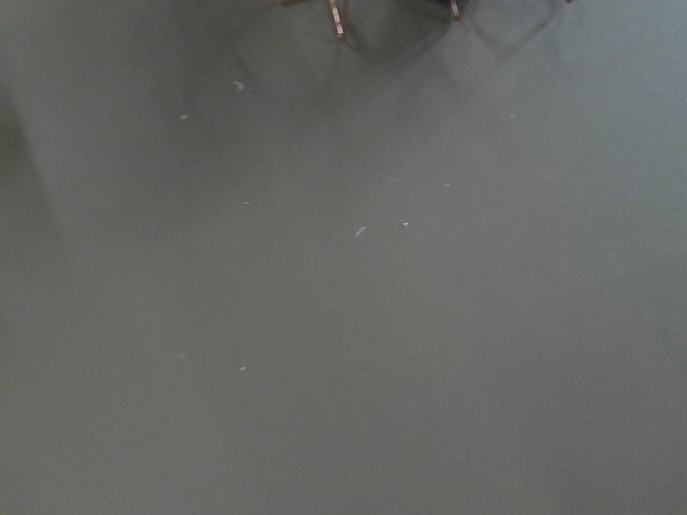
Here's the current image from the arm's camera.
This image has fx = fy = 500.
| camera depth of the spot at pixel (578,415) | 13.7 inches |
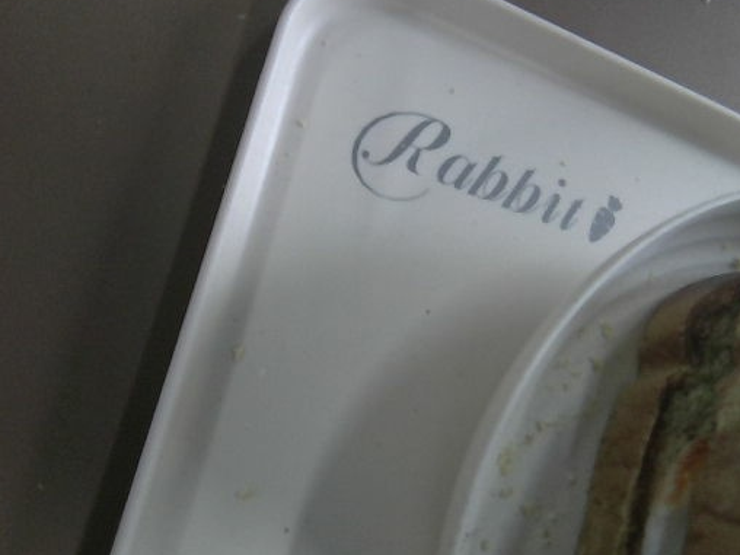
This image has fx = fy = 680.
| camera depth of the spot at pixel (233,401) | 6.7 inches |
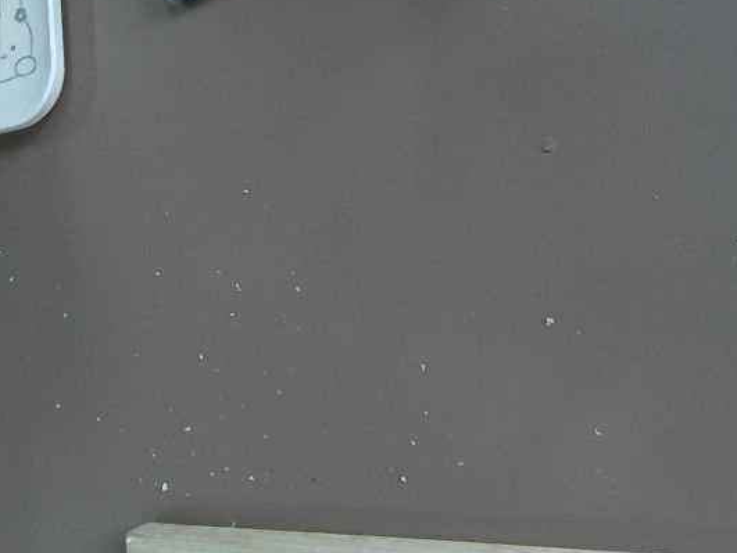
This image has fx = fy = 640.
| camera depth of the spot at pixel (433,22) | 11.9 inches |
